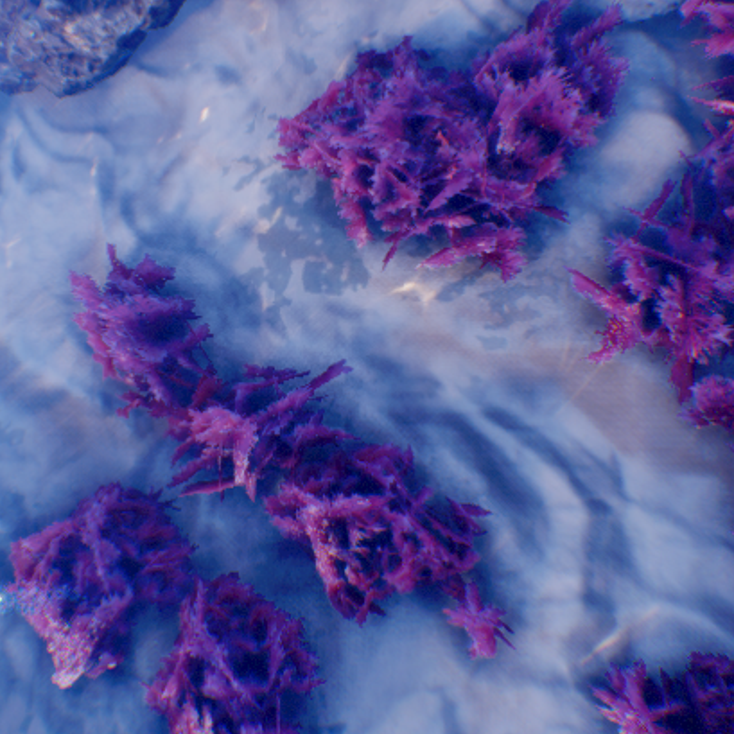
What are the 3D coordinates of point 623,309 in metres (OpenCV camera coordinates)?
(1.72, -0.43, 4.21)

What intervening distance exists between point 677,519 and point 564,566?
0.75 m

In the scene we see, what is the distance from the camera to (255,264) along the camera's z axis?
5013 mm

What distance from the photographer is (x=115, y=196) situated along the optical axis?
5.70m

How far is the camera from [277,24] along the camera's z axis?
526 centimetres

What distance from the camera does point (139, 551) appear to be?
476cm

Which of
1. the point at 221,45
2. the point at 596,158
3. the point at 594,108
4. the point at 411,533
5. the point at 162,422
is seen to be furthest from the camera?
the point at 221,45

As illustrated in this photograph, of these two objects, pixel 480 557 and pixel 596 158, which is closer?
pixel 480 557

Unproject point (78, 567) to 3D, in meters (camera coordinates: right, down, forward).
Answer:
(-2.24, 1.53, 4.39)

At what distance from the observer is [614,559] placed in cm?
404

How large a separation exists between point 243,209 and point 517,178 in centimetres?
240

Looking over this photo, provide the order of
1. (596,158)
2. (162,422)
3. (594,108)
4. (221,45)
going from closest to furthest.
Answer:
(594,108)
(596,158)
(162,422)
(221,45)

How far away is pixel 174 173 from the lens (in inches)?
219

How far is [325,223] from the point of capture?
16.0 feet

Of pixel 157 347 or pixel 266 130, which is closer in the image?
pixel 157 347

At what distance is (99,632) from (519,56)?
5240 mm

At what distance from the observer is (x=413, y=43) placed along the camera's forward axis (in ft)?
15.5

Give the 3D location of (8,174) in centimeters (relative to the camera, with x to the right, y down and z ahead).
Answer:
(-432, -230, 614)

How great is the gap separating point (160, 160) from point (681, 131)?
15.4 ft

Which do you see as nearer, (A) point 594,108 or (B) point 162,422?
(A) point 594,108

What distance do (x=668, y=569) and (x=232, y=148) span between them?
479 centimetres

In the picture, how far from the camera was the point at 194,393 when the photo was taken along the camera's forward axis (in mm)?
4838

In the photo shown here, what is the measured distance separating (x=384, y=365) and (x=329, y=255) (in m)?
1.04
